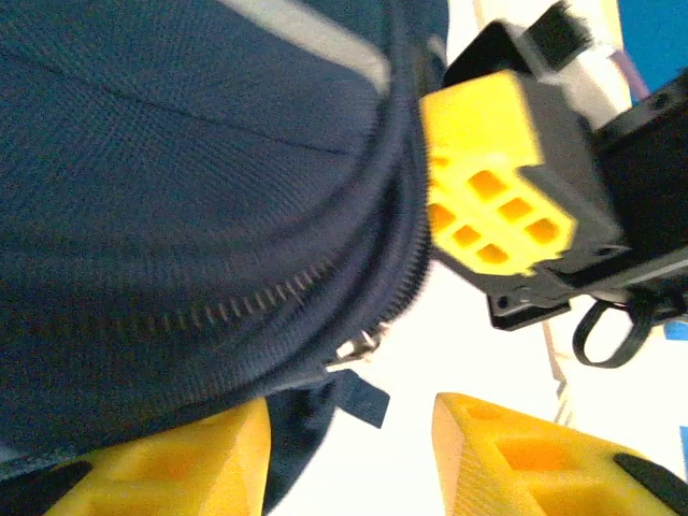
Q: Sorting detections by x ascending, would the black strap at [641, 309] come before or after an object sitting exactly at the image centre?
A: after
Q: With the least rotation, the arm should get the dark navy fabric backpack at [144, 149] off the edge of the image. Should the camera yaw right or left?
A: right
